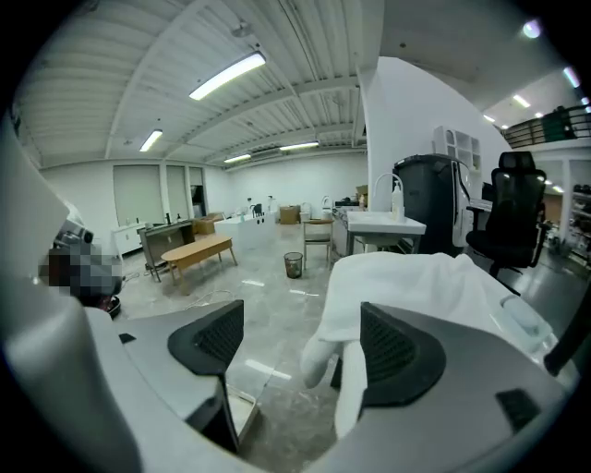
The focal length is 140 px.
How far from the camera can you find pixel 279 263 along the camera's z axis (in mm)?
2109

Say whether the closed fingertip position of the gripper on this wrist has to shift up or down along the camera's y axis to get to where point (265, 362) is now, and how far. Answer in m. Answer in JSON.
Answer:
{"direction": "down", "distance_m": 0.767}

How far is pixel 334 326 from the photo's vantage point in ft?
0.579

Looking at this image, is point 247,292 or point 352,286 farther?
point 247,292

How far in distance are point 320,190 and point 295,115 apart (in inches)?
113.86

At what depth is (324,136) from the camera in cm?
371.6

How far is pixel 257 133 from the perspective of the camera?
3.398 meters

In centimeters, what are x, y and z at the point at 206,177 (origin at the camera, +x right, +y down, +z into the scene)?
(-386.8, -243.4, 504.5)

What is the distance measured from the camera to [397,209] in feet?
2.986

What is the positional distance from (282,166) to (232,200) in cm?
303.6

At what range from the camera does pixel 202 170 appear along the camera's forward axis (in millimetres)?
4860

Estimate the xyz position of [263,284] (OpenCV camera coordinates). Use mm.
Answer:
(-407, 589, 1595)

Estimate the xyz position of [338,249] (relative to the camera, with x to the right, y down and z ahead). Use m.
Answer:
(0.577, 0.209, 1.910)

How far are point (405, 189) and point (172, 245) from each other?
10.813ft

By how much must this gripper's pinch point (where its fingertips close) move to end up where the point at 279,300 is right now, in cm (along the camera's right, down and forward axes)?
(-17.5, 60.2, 119.9)

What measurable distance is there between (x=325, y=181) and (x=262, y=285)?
453.3cm

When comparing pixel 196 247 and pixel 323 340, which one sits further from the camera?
pixel 196 247

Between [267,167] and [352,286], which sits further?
[267,167]

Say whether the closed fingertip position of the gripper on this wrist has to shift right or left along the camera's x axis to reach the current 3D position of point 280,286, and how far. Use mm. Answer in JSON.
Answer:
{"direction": "left", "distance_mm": 190}

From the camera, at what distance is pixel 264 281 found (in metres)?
1.650

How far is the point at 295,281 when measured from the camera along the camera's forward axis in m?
1.630

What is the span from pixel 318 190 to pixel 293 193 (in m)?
1.017

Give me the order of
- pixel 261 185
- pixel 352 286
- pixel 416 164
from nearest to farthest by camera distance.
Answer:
pixel 352 286
pixel 416 164
pixel 261 185

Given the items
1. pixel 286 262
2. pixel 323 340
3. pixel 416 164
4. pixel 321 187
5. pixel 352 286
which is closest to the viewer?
pixel 323 340

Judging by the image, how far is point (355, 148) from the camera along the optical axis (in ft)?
13.161

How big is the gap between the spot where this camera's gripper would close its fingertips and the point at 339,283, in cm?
18.9

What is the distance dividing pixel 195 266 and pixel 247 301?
1.442 metres
